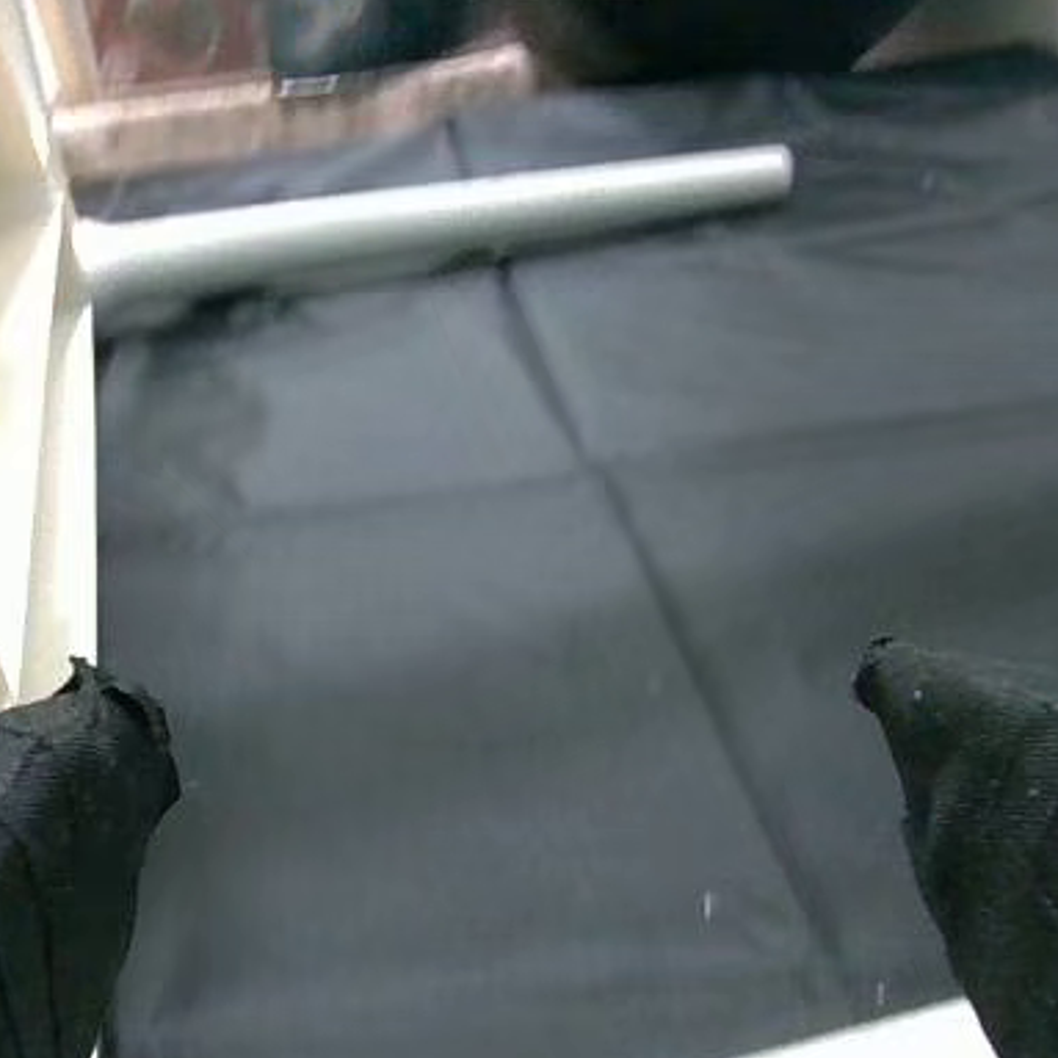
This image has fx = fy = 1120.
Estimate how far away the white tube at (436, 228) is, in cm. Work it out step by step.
Actual size ~ 3.8 cm
Edges: (432, 186), (440, 263)
Size in pixels = sqrt((440 - 432)**2 + (263 - 186)**2) = 77 px
Distance = focal length * actual size / size in pixels = 1120 * 3.8 / 77 = 55.3 cm
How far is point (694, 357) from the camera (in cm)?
43.3
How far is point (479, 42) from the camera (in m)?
1.09
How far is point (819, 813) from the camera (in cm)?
23.2
